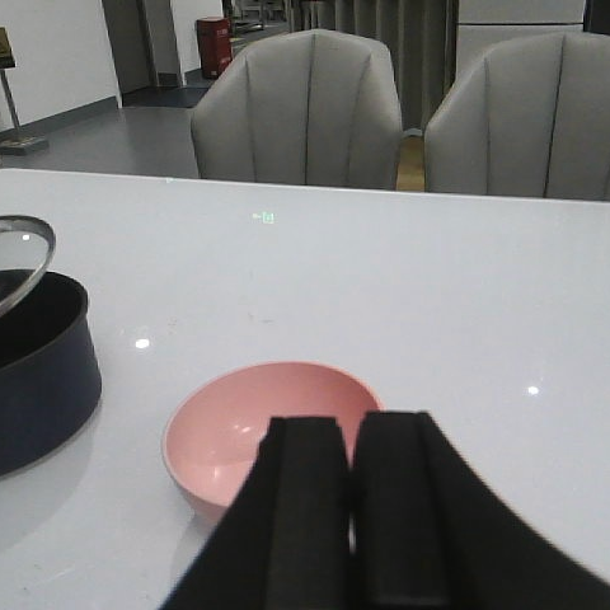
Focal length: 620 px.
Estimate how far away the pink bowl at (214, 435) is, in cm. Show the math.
True span ≈ 13.1 cm
Edge pixels: (169, 472), (359, 380)
Span in pixels = √((359 - 169)² + (472 - 380)²) = 211 px
Distance from the camera = focal length · true span / span in pixels = 620 · 13.1 / 211 = 38.5 cm
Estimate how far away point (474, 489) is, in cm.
8.5
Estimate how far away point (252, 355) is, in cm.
55.3
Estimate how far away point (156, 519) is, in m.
0.391
